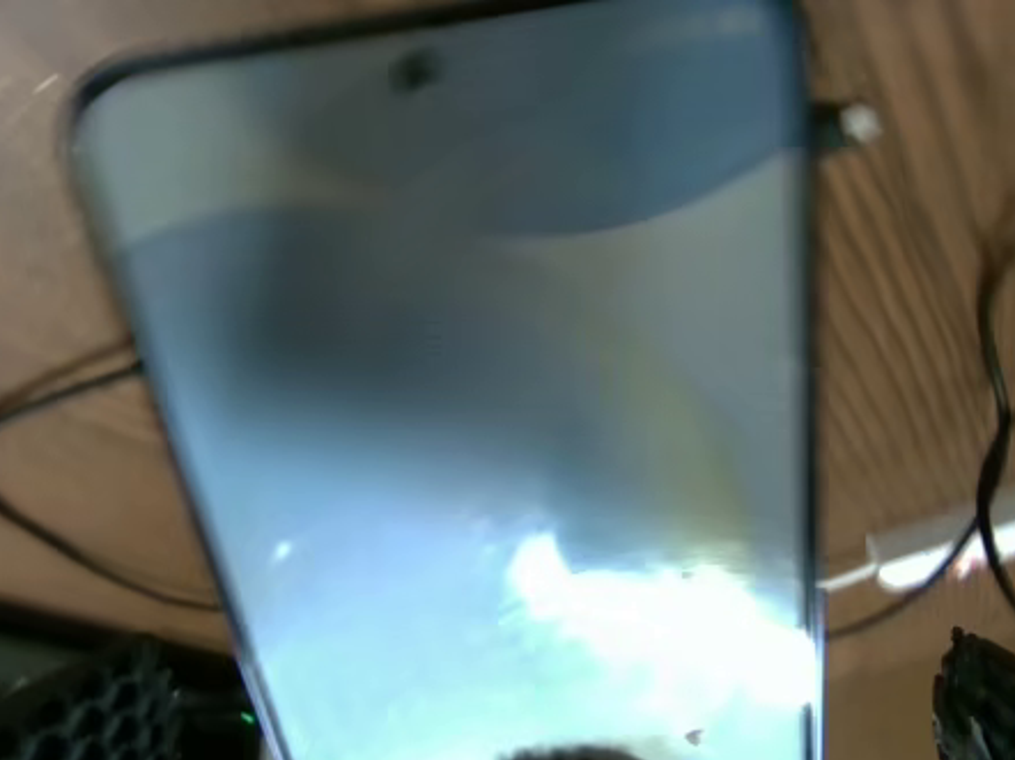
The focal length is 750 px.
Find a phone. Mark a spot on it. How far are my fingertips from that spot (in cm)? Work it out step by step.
Where the fingertips would meet: pixel (529, 679), depth ~ 9.5 cm
Phone: pixel (451, 214), depth ~ 7.4 cm
Ahead = object depth - fingertip depth = 7.4 - 9.5 = -2.1 cm
Right of the fingertips ~ -0.8 cm
Down from the fingertips ~ -5.4 cm
Total distance = sqrt(ahead**2 + right**2 + down**2) = sqrt((-2.1)**2 + (-0.8)**2 + (-5.4)**2) = 5.8 cm
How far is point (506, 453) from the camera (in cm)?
8.5
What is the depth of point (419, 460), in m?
0.086
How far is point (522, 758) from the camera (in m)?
0.103
